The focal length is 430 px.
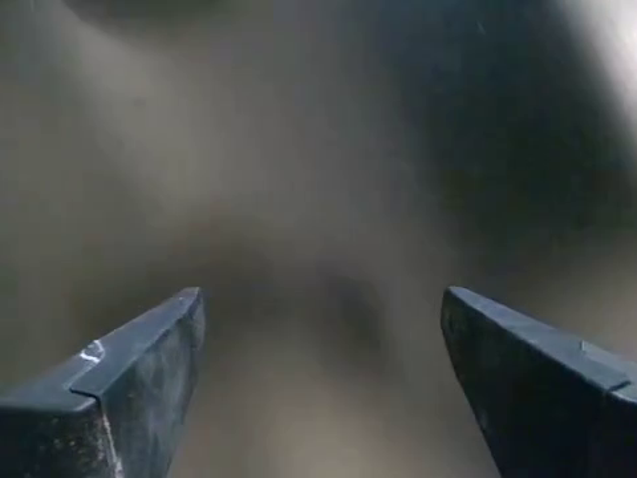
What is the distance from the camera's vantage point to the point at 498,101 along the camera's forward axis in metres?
0.18

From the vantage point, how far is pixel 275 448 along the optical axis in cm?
15.8

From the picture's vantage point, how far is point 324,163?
0.17 meters

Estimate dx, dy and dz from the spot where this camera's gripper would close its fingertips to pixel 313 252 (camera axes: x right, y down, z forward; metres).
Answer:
(-0.006, -0.014, 0.056)

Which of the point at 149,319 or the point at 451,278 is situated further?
the point at 451,278

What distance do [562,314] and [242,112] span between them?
0.15 metres

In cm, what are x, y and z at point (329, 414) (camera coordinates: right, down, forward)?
(0.4, 6.7, 16.3)

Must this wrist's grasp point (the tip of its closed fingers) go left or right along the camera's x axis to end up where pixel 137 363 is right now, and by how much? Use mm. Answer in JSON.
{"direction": "left", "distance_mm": 33}

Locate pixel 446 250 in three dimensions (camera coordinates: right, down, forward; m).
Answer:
(0.051, 0.005, 0.176)

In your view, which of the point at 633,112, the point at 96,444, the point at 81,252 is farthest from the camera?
the point at 633,112

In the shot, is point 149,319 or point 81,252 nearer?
point 149,319

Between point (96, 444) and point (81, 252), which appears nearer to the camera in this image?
point (96, 444)

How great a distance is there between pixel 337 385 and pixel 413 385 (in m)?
0.03

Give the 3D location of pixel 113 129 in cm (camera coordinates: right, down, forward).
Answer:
(-7.5, -4.0, 15.3)

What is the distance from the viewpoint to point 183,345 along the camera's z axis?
86 mm

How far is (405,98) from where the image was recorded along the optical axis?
176 mm

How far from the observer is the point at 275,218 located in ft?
0.53

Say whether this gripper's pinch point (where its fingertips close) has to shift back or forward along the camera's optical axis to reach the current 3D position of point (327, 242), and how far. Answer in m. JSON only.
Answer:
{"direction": "forward", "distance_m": 0.057}

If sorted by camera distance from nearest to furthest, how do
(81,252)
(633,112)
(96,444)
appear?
(96,444), (81,252), (633,112)

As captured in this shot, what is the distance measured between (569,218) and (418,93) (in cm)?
8.3

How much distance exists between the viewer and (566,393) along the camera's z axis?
68 mm

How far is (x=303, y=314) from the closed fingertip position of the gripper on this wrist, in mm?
55

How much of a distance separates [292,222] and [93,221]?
72 mm

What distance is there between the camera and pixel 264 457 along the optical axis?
15.7 centimetres

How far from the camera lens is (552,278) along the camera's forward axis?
184 millimetres

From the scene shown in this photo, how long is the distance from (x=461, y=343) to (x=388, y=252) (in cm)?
7.5

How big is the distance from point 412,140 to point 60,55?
0.14 metres
